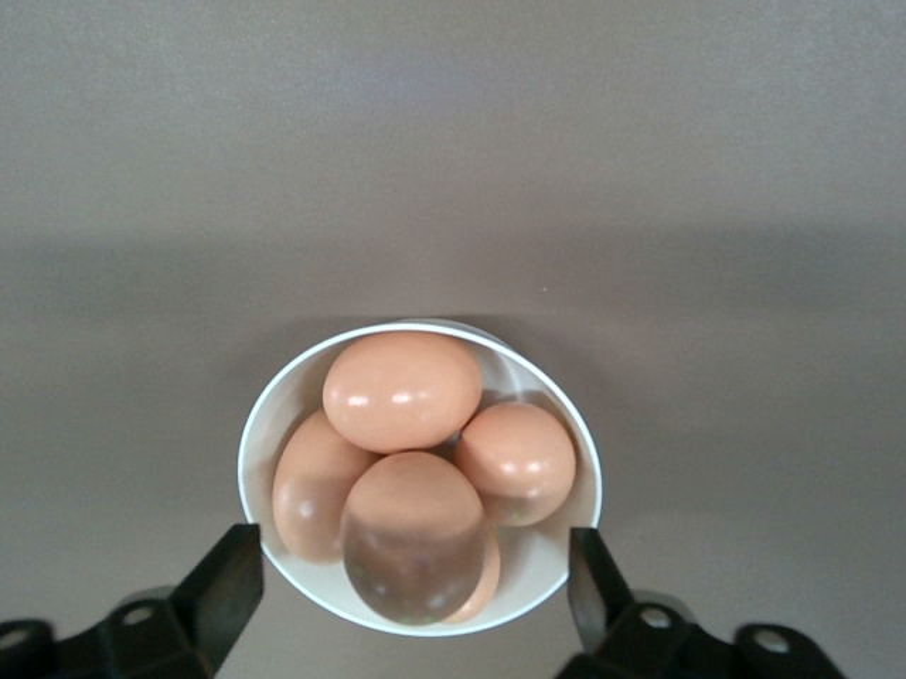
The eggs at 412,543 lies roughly 1.4cm from the fingertips.
